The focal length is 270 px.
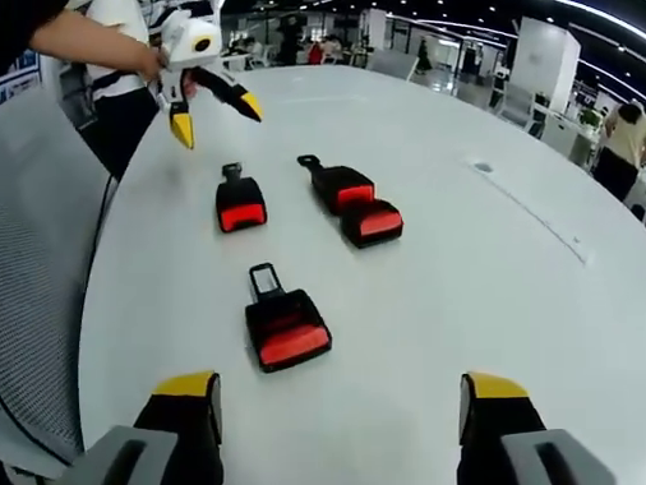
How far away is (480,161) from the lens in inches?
17.74

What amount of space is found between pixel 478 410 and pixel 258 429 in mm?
130

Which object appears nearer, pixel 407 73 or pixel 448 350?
pixel 448 350

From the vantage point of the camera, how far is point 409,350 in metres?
0.177

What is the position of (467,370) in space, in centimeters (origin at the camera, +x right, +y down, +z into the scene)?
(10.6, 9.2, 16.2)

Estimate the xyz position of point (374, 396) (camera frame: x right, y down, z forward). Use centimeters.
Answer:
(3.3, 9.8, 15.2)

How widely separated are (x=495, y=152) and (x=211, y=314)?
2.093 ft

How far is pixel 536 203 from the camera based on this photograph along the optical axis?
359mm

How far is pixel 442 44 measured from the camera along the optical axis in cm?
434.6

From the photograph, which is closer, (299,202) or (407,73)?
(299,202)

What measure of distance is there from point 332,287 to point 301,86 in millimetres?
914

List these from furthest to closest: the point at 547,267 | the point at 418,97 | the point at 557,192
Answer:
the point at 418,97, the point at 557,192, the point at 547,267

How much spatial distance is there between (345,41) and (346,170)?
6.251 meters

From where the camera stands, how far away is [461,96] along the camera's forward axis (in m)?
3.874

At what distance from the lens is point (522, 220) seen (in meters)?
0.316

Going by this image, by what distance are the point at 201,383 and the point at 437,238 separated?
10.25 inches

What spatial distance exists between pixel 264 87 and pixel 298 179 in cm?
77.0

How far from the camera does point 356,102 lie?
706 millimetres

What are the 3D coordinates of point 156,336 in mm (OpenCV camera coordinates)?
(-133, 71, 176)

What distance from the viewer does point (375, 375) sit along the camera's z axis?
163 millimetres

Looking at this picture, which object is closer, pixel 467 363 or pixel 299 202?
pixel 467 363

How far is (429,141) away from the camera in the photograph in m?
0.498

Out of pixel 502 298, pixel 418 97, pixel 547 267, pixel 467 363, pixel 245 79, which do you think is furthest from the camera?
pixel 245 79
